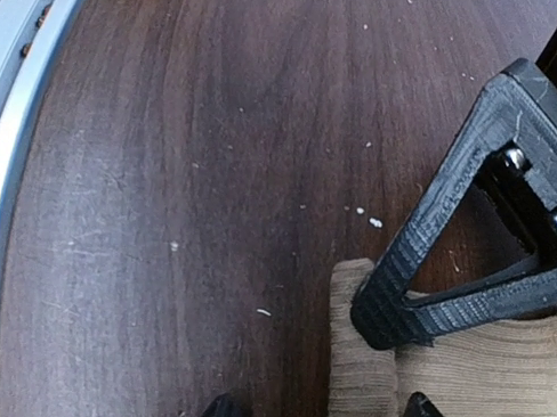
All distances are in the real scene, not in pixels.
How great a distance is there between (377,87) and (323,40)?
0.107 ft

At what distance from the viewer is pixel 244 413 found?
0.104 m

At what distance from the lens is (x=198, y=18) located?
0.151 metres

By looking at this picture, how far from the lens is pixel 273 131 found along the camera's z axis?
0.139 metres

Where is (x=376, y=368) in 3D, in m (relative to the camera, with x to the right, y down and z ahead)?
(0.029, 0.050, 0.110)

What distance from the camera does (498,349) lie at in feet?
0.409

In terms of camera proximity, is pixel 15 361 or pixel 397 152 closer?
pixel 15 361

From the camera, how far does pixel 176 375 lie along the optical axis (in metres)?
0.103

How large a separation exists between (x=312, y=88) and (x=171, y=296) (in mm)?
96

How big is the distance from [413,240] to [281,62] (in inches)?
3.71

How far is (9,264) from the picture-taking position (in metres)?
0.101

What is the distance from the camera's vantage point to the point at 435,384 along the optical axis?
0.115 meters

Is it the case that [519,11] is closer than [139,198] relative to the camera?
No

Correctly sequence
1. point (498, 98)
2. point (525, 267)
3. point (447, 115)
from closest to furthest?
point (498, 98) < point (525, 267) < point (447, 115)

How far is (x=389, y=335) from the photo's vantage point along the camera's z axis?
101mm

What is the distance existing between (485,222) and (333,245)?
7.2 centimetres

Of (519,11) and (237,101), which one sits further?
(519,11)

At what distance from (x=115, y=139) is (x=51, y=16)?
7.4 centimetres

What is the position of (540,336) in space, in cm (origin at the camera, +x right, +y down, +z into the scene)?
(10.7, 5.4, 12.9)

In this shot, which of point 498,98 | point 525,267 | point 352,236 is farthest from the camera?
point 352,236

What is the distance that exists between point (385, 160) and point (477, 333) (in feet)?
0.249

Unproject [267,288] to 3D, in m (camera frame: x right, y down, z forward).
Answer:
(-0.004, 0.025, 0.119)

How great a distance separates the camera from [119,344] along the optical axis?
102 millimetres
